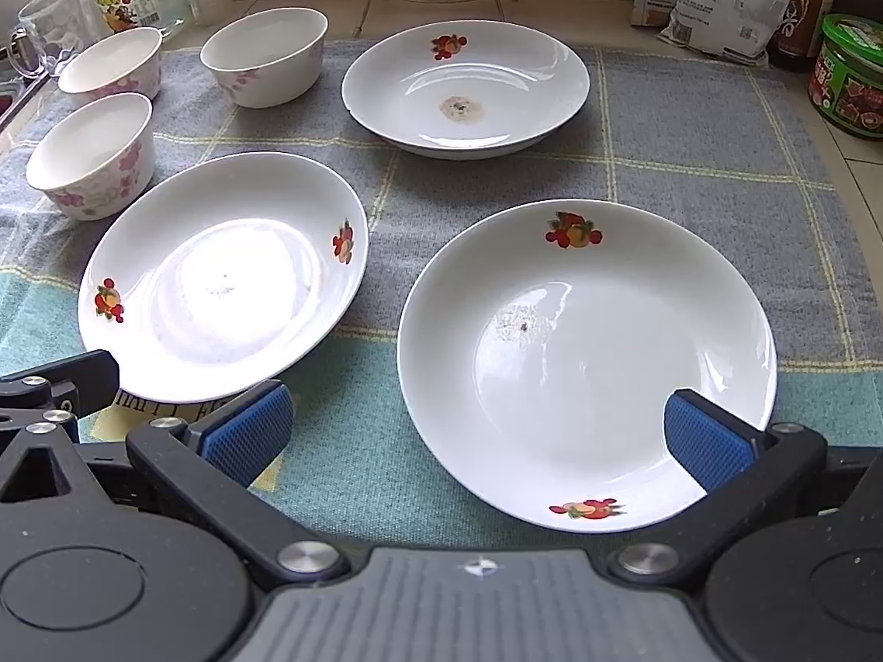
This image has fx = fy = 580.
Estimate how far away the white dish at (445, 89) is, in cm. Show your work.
Physical span ≈ 17.7 cm
Edge pixels: (342, 89), (588, 89)
Span in the image = 588 - 342 = 246 px
Distance = focal length · physical span / span in the image = 580 · 17.7 / 246 = 41.7 cm
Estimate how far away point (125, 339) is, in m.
0.279
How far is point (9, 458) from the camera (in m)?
0.064
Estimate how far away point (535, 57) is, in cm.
44.2
